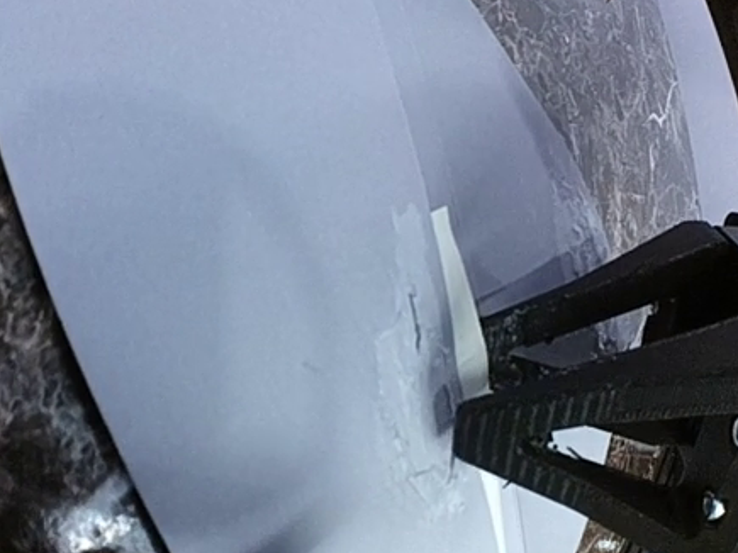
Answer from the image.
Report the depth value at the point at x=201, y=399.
Estimated at 94 mm.

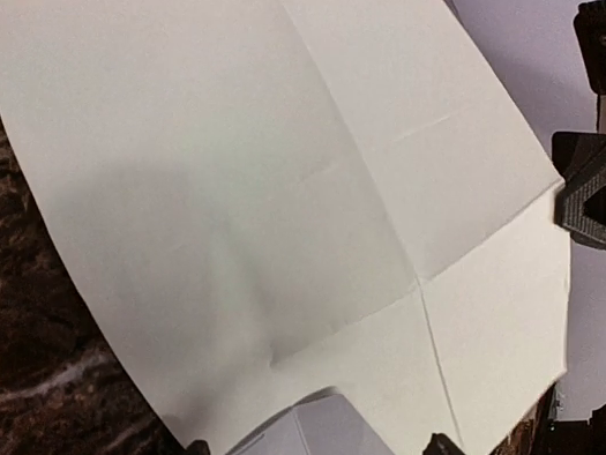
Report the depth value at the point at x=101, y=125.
Estimated at 96 mm.

